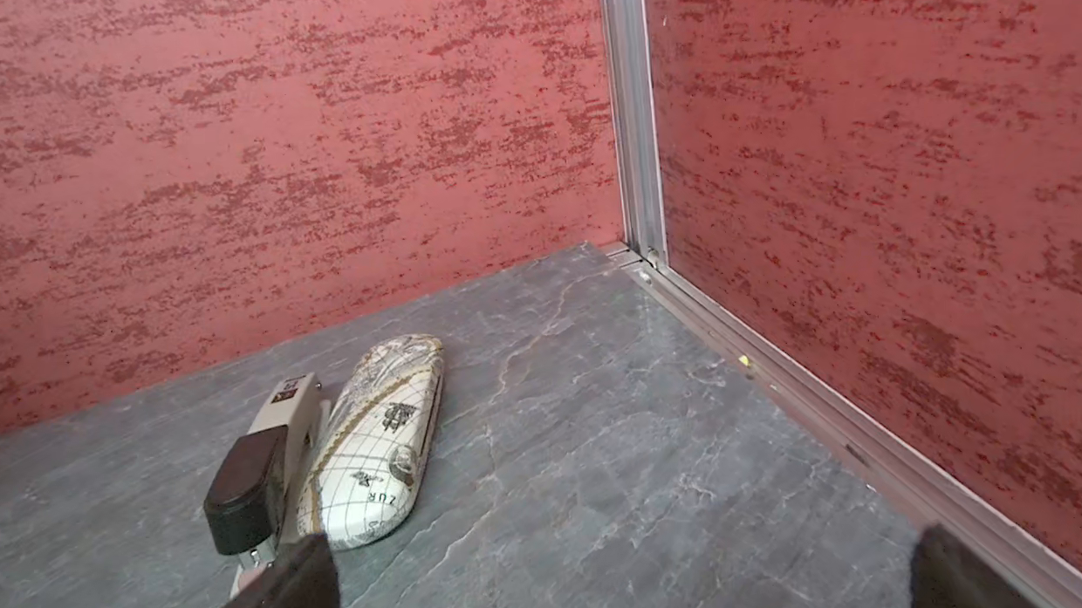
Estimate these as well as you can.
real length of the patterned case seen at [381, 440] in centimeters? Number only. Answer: 14.2
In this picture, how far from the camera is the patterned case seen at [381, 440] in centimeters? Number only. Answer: 32.7
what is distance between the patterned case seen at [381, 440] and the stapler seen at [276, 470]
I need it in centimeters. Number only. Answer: 5.2
